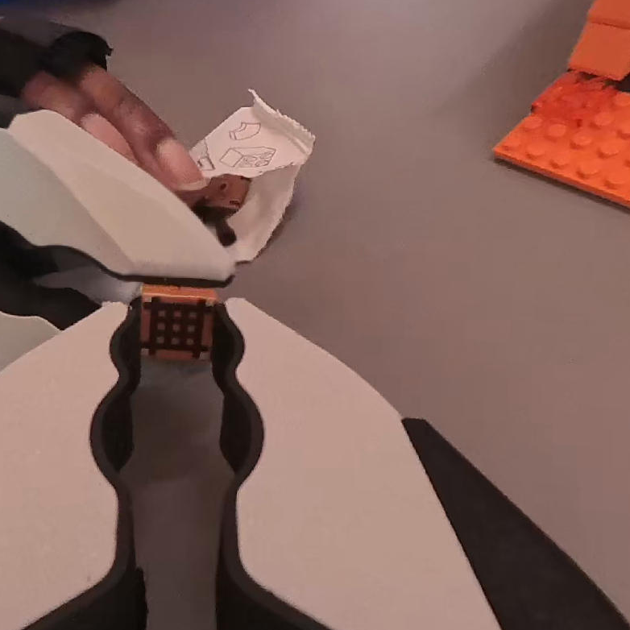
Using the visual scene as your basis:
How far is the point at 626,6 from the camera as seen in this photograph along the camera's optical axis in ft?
0.678

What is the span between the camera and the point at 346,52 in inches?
10.80

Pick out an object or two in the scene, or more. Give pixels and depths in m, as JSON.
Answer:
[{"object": "small brown brick", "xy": [174, 329], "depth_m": 0.134}, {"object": "black fingerless glove", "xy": [10, 60], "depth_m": 0.147}, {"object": "opened white paper bag", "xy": [250, 164], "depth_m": 0.219}, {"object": "grey table", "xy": [449, 332], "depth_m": 0.189}]

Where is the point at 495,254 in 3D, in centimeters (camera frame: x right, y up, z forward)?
(4.7, 1.6, 19.9)

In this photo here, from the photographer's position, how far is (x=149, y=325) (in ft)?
0.436

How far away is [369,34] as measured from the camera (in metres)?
0.276

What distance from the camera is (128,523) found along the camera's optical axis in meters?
0.074

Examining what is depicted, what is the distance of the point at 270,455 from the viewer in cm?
8.8

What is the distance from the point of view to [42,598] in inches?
2.46

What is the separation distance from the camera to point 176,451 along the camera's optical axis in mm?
191
